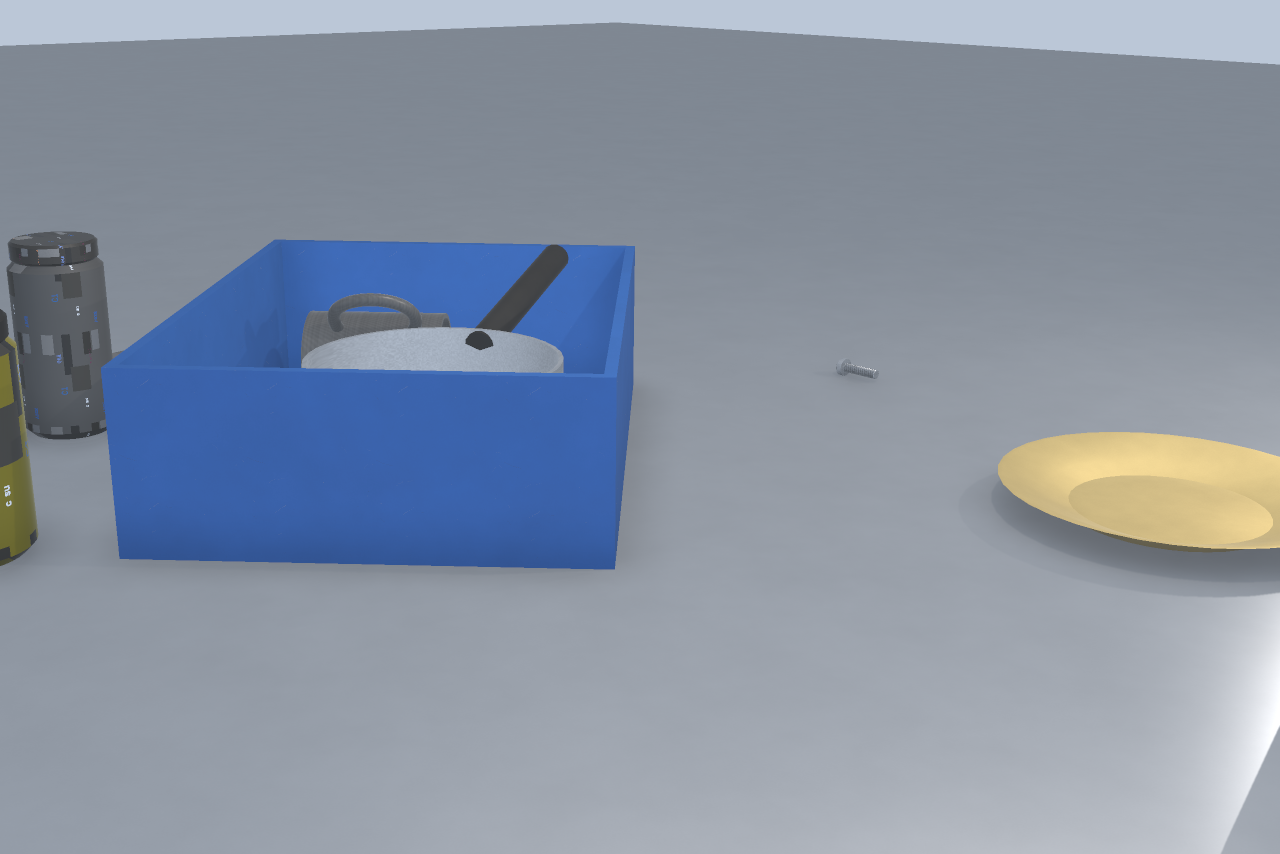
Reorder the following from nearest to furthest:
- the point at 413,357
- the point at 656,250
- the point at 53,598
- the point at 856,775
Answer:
the point at 856,775 < the point at 53,598 < the point at 413,357 < the point at 656,250

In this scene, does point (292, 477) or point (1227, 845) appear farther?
point (292, 477)

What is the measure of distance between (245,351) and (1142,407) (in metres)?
0.722

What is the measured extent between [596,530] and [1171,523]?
38.1cm

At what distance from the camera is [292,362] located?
1.287 m

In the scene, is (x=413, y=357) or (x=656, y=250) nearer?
(x=413, y=357)

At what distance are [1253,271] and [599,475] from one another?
118.2 cm

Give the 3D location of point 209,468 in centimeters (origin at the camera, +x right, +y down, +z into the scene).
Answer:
(-25.5, 2.5, 90.0)

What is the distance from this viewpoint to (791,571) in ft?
2.999

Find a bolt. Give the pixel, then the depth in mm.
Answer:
(854, 369), 1318 mm

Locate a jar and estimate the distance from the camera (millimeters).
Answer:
(60, 331), 1105 millimeters

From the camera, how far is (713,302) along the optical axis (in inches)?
62.81

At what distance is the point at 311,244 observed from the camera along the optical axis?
1256 millimetres

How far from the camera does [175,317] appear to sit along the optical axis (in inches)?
39.40

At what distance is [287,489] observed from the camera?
90.2 cm

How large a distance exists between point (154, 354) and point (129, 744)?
0.318m

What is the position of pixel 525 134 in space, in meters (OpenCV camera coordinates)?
(-0.223, -0.569, 2.955)

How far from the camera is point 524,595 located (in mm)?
876

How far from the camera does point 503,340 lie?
3.495 feet
